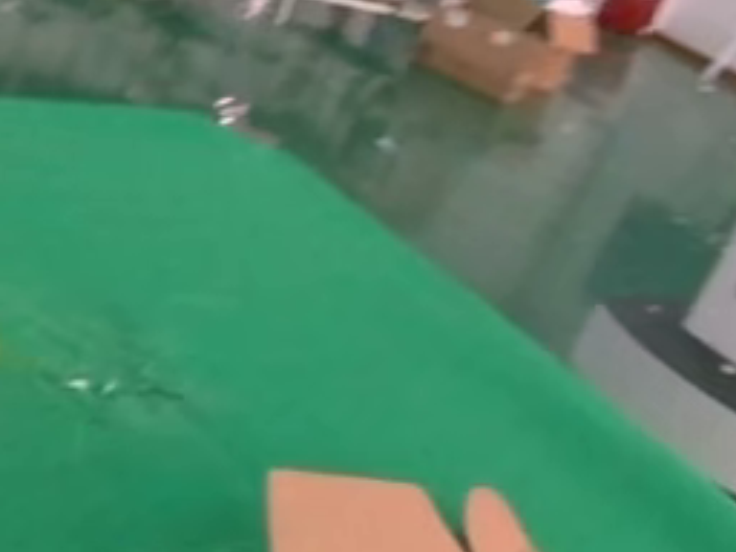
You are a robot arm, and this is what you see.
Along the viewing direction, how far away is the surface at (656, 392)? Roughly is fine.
2.3 m
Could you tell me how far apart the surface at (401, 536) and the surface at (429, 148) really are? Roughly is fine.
3.6 m
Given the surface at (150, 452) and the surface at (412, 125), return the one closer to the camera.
the surface at (150, 452)
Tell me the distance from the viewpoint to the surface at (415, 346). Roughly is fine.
0.8 m
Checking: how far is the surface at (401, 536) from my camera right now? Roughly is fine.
0.5 m
